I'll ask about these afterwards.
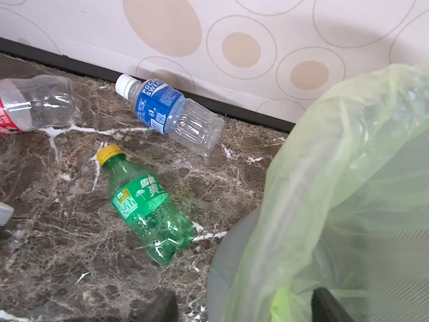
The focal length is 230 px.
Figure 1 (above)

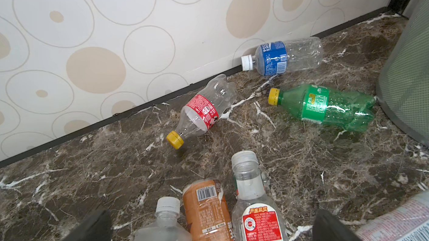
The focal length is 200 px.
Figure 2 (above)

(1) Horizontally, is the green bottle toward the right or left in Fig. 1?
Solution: Left.
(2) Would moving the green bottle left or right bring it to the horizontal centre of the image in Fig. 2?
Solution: Left.
